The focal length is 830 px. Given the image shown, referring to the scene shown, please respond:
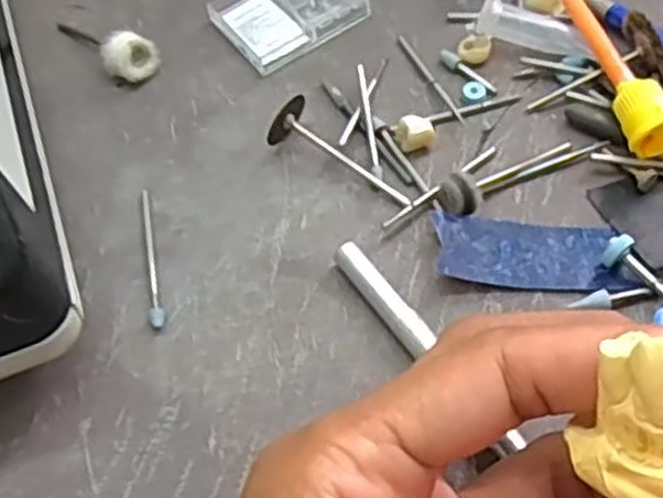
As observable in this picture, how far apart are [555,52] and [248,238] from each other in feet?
0.37

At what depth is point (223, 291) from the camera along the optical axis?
0.23 meters

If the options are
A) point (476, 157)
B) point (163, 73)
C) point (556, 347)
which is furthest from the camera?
point (163, 73)

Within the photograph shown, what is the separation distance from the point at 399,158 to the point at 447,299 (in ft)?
0.16

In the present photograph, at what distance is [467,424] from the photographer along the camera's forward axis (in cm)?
14.5

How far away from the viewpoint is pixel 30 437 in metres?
0.21

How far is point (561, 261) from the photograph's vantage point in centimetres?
22.5

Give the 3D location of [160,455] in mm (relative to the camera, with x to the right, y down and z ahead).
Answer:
(-42, 51, 209)

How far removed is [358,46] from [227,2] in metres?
0.05

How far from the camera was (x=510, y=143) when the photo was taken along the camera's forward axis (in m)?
0.25

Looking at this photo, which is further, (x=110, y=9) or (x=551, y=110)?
(x=110, y=9)

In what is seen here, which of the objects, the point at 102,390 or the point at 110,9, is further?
the point at 110,9

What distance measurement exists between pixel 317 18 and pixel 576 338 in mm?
169

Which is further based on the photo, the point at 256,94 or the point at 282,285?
the point at 256,94

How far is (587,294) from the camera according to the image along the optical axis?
0.22 metres

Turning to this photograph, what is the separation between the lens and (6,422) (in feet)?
0.71

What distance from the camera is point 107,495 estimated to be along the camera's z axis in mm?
206

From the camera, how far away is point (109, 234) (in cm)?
24.3

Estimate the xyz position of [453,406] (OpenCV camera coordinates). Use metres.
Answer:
(0.021, 0.028, 0.146)

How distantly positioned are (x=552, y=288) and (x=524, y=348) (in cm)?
8.1

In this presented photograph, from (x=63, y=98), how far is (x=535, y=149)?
15.0 centimetres

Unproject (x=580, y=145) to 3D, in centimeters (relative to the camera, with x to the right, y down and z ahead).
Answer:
(7.5, -3.1, 24.5)

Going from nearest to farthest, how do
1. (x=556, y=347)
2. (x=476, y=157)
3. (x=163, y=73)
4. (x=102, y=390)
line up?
(x=556, y=347) → (x=102, y=390) → (x=476, y=157) → (x=163, y=73)
